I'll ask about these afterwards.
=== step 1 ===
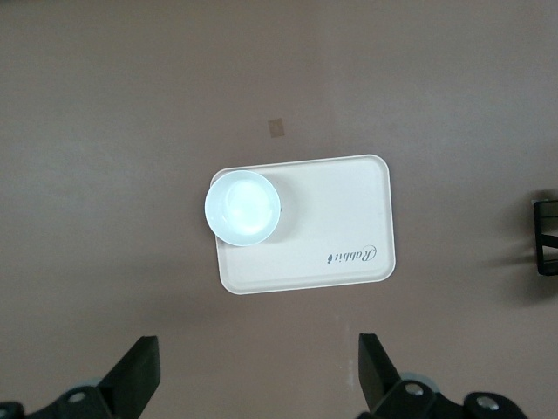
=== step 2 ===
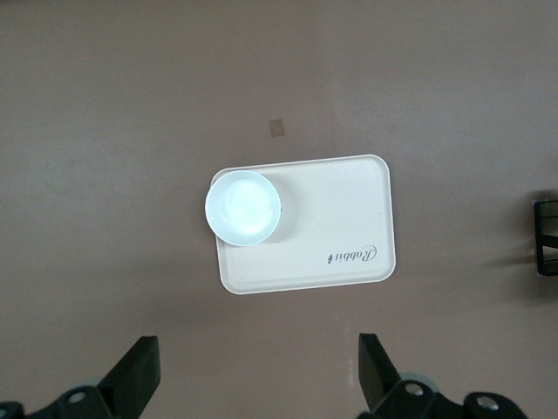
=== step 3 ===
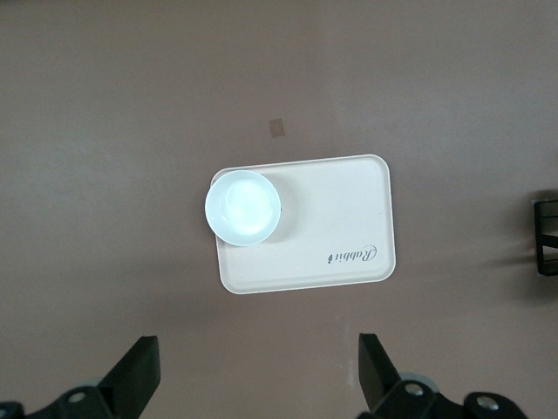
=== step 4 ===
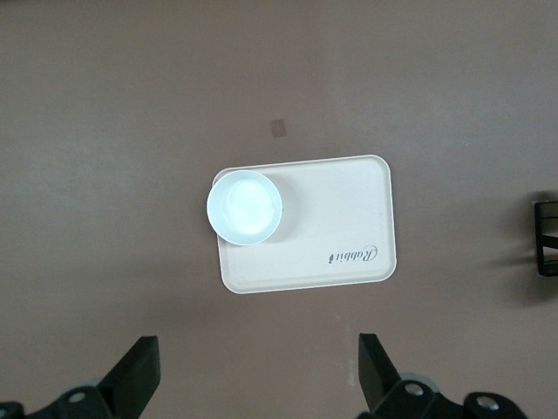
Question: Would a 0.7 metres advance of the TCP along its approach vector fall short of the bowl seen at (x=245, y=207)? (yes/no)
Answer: No

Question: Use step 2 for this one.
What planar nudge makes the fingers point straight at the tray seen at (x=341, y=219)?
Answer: The offset is 0.113 metres right and 0.014 metres up.

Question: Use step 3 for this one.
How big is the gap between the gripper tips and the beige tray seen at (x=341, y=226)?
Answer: roughly 0.440 metres

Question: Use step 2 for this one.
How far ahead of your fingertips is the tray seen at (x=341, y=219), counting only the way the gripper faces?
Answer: 0.426 metres from the fingertips.

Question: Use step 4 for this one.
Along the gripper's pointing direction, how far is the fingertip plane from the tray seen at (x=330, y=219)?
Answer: It's 0.429 metres.

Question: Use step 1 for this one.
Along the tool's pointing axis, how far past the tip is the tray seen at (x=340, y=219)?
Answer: About 0.426 metres along the axis.

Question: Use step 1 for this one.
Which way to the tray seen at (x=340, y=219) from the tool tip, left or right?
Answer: The tray seen at (x=340, y=219)? right.

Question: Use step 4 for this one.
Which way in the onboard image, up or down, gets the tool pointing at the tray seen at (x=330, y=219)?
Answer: Up in the wrist-cam view.

